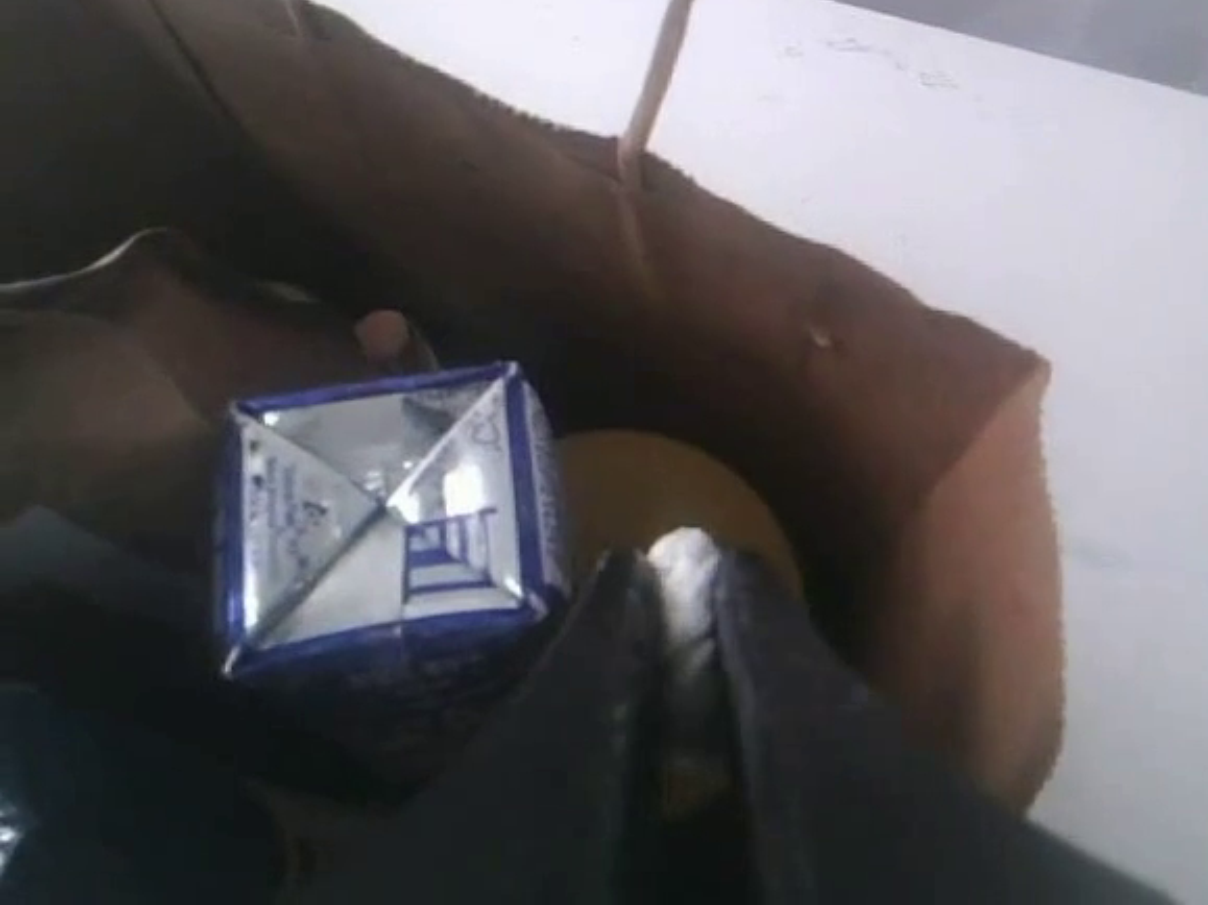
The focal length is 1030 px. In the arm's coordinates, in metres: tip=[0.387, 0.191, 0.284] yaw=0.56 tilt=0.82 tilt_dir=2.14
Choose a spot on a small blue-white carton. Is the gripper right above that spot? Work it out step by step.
Small blue-white carton: pixel (387, 509)
Where the gripper would land: (656, 800)
Gap right in the image ~ -0.040 m
Gap up in the image ~ 0.021 m
Image right, in the arm's axes = (cos(yaw), sin(yaw)) = (cos(0.56), sin(0.56)) = (0.847, 0.531)
Image up, in the arm's axes = (-sin(yaw), cos(yaw)) = (-0.531, 0.847)
Move = gap right * image right + gap up * image up = -0.040 * (0.847, 0.531) + 0.021 * (-0.531, 0.847) = (-0.045, -0.003) m
Goal = tip + move = (0.387, 0.191) + (-0.045, -0.003) = (0.342, 0.188) m
Length of the move = sqrt((-0.045)**2 + (-0.003)**2) = 0.045 m
Lined up (within 0.02 m)? 0.045 >= 0.02, so no
